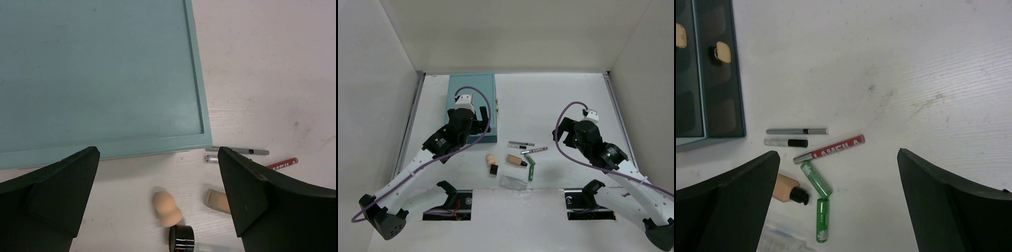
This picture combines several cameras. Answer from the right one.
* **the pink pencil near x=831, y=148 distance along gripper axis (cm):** 10.6
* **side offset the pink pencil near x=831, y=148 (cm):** 1.6 left
